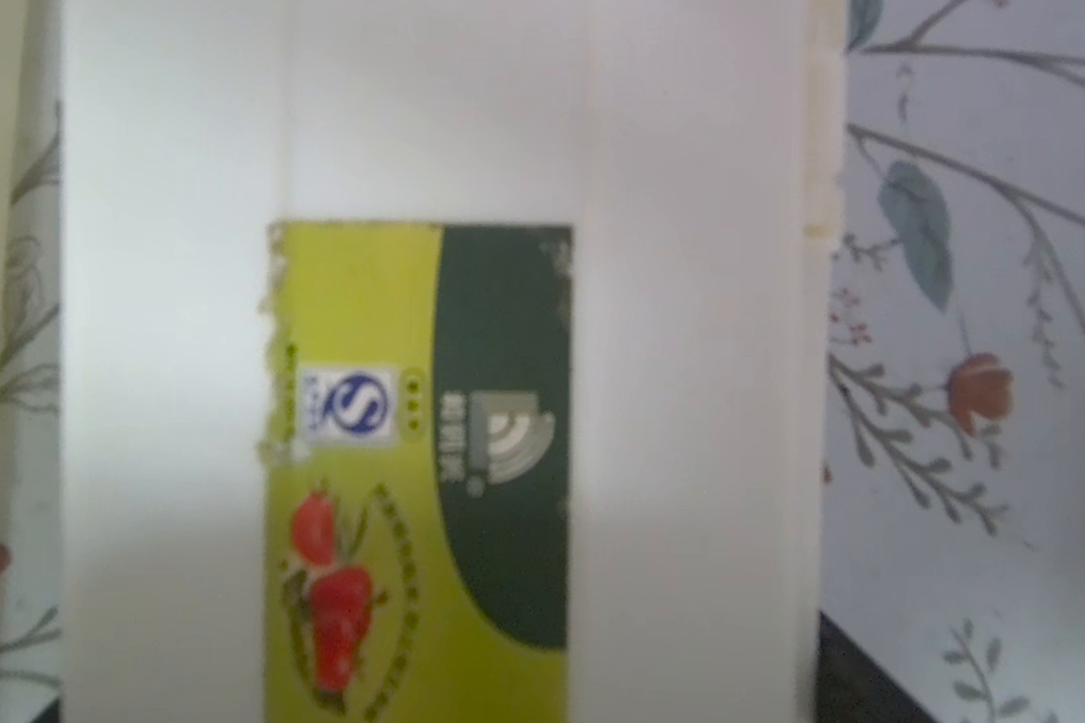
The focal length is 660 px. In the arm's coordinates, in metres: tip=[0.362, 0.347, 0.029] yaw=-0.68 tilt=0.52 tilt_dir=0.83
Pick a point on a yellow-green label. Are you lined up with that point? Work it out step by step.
Yellow-green label: at (421, 345)
Going straight down, the gripper lands at: (484, 650)
Gap right in the image ~ -0.008 m
Gap up in the image ~ 0.043 m
Image right, in the arm's axes = (cos(yaw), sin(yaw)) = (cos(-0.68), sin(-0.68)) = (0.778, -0.629)
Image up, in the arm's axes = (-sin(yaw), cos(yaw)) = (0.629, 0.778)
Move = gap right * image right + gap up * image up = -0.008 * (0.778, -0.629) + 0.043 * (0.629, 0.778) = (0.021, 0.038) m
Target = tip + move = (0.362, 0.347) + (0.021, 0.038) = (0.383, 0.385) m
Distance to move = sqrt(0.021**2 + 0.038**2) = 0.043 m
Lined up (within 0.02 m)? 0.043 >= 0.02, so no
